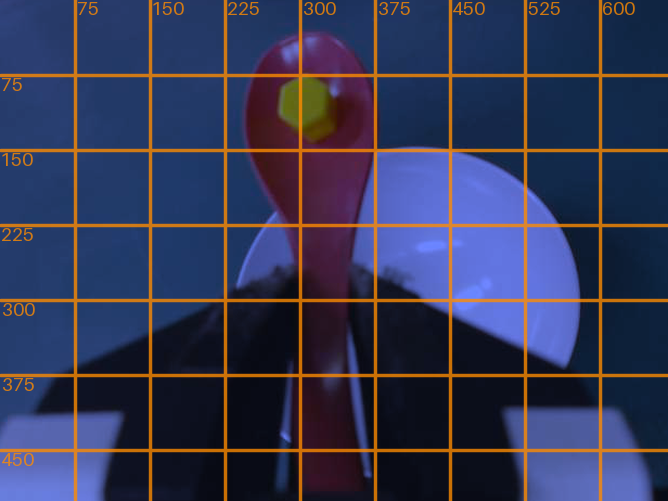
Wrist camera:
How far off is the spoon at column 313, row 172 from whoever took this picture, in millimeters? 172 mm.
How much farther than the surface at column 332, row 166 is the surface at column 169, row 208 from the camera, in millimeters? 256 mm.
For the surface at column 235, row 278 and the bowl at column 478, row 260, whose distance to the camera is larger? The surface at column 235, row 278.
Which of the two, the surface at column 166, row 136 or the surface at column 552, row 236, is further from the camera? The surface at column 166, row 136.
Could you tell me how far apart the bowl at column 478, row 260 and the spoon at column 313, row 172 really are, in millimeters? 182 mm.
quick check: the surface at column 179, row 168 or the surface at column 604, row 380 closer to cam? The surface at column 604, row 380.
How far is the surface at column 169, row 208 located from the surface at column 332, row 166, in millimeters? 275 mm.
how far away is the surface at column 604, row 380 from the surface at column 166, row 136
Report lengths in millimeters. 296 mm.
